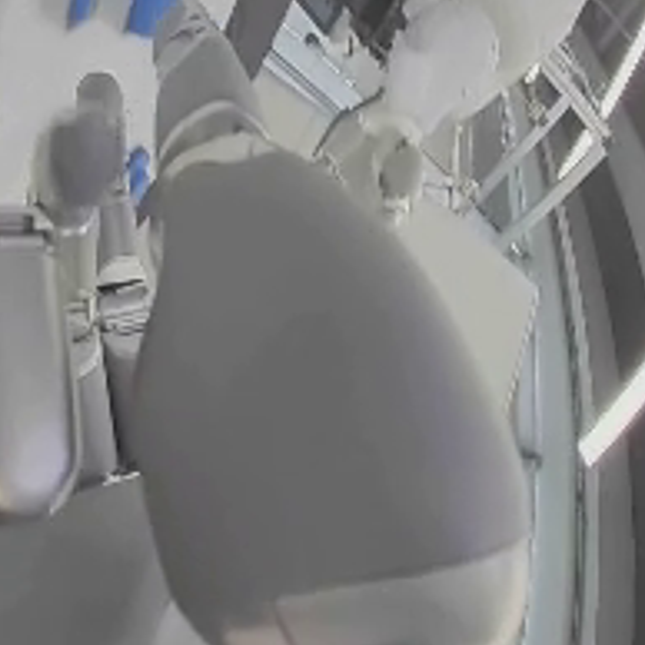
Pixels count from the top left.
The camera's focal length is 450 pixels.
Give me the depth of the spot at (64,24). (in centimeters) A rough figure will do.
The spot at (64,24) sits about 14 cm away.

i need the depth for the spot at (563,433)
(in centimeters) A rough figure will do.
235 cm from the camera.

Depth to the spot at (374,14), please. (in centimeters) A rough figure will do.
I'd say 183 cm.

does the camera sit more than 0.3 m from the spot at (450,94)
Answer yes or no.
Yes.

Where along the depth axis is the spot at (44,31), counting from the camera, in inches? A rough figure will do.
It's 5 in away.

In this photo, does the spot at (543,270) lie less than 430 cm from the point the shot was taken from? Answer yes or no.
Yes.

